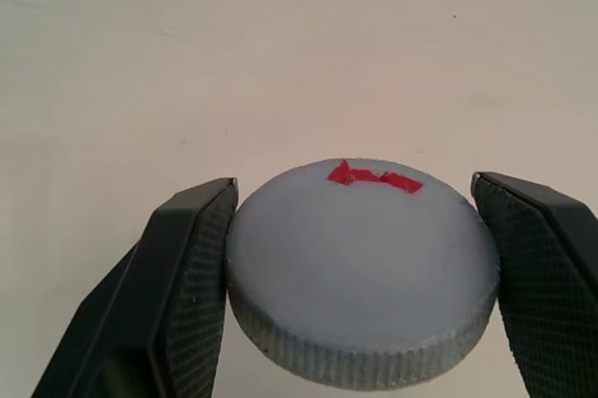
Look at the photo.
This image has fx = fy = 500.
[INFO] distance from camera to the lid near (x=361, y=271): 7.7 centimeters.
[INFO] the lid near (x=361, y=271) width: 4.5 centimeters.
